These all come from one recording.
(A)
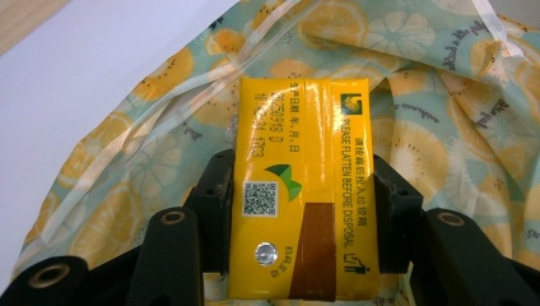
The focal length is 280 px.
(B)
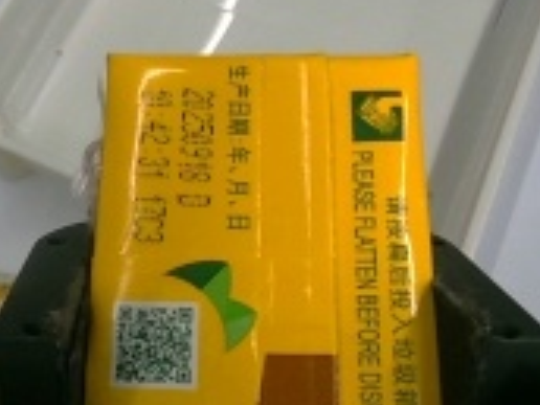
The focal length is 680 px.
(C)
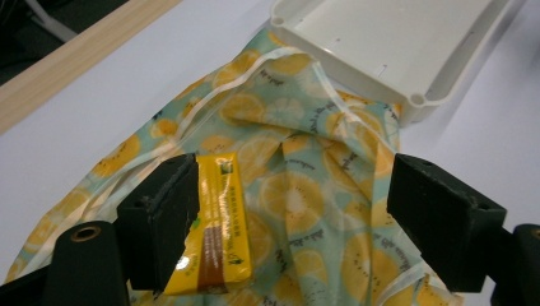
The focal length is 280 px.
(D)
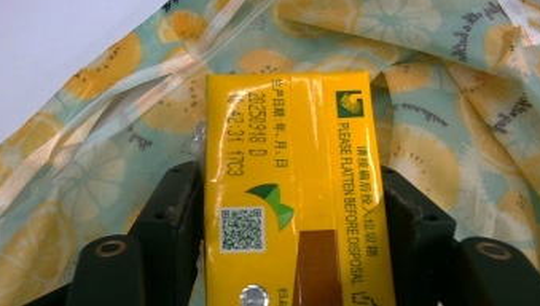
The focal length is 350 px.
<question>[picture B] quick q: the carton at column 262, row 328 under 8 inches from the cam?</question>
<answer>Yep.</answer>
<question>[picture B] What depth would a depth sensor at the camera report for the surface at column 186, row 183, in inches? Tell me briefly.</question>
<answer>3.4 inches from the camera.</answer>
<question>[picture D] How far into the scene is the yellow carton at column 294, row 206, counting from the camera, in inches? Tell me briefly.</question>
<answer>Somewhere near 3.2 inches.</answer>
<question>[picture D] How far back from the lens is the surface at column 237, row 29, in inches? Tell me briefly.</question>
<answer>It's 7.5 inches away.</answer>
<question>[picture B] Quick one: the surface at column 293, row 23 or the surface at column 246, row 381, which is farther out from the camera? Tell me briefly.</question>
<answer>The surface at column 293, row 23 is farther.</answer>
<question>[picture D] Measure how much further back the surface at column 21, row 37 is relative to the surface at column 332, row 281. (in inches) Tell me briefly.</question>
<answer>5.3 inches behind.</answer>
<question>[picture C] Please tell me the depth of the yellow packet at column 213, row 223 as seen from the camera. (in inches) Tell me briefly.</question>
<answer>5.2 inches or so.</answer>
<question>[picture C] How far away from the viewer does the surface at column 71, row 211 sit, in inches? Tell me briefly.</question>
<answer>Depth: 8.2 inches.</answer>
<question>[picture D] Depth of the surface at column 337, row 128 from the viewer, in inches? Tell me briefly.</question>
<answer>3.4 inches or so.</answer>
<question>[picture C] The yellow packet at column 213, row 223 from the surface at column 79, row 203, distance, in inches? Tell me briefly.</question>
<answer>That's roughly 5.8 inches.</answer>
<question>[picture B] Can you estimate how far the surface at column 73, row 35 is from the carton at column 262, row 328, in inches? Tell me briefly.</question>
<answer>Somewhere around 10.2 inches.</answer>
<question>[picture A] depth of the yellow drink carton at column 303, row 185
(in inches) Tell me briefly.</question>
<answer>I'd estimate 3.3 inches.</answer>
